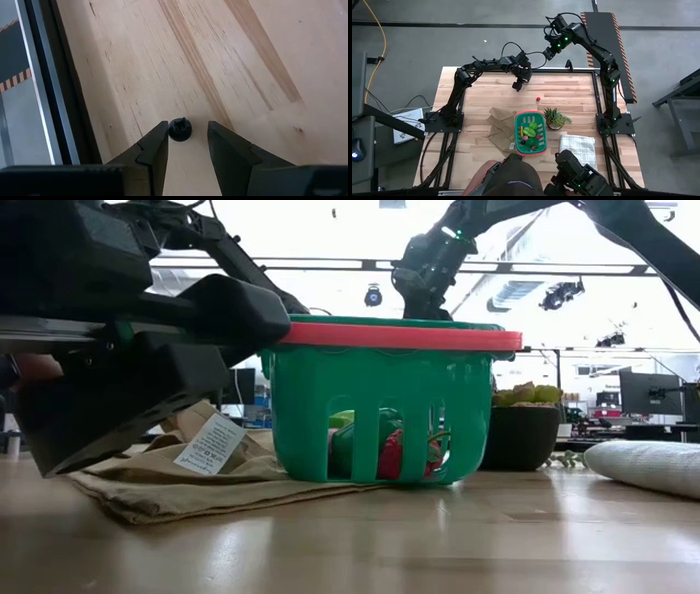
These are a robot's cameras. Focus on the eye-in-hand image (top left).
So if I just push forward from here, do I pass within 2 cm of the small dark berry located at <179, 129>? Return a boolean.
True
